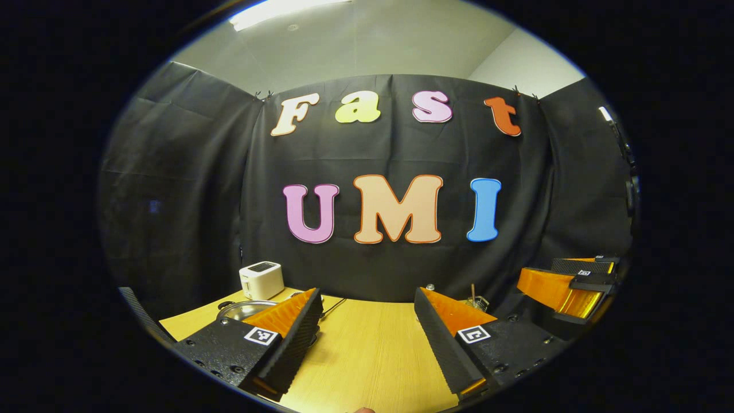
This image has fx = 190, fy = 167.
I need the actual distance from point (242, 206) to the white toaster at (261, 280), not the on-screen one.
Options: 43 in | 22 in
22 in
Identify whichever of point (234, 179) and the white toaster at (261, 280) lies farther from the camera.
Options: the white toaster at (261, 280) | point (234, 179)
point (234, 179)
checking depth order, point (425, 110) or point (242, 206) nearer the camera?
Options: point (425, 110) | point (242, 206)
point (425, 110)
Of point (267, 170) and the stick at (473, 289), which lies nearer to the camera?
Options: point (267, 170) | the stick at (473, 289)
the stick at (473, 289)
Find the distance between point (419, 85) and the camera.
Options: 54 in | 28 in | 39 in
28 in
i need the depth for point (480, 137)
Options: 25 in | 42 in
25 in
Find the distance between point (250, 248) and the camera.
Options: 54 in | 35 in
35 in
